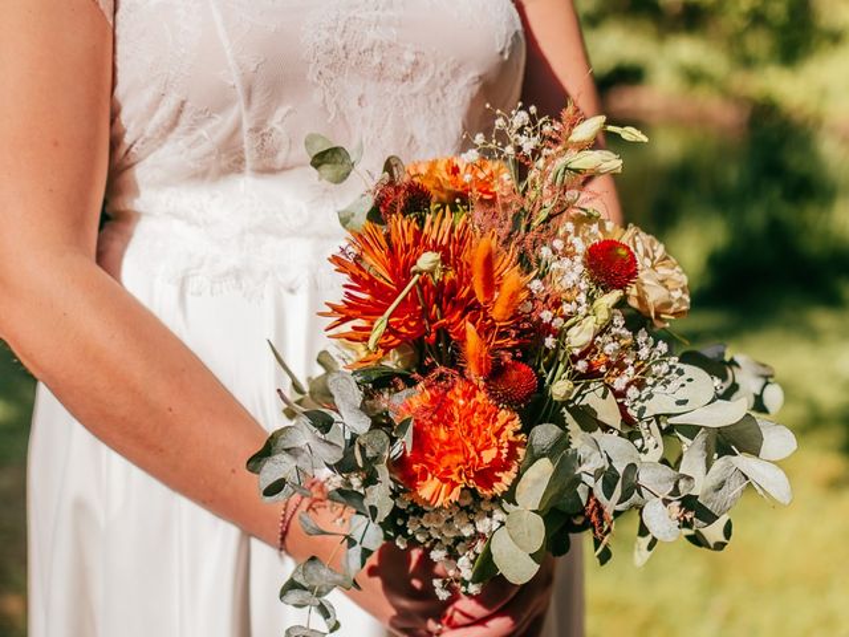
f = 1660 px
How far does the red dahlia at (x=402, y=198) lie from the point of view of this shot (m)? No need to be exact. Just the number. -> 0.98
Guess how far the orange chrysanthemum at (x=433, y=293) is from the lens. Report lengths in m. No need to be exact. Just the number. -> 0.94
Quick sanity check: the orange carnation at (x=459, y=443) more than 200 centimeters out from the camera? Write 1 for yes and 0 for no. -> 0
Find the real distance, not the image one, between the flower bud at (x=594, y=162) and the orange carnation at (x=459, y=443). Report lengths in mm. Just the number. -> 181
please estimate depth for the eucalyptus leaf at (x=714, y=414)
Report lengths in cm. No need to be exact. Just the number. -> 98
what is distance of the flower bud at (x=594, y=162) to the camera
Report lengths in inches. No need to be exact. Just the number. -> 38
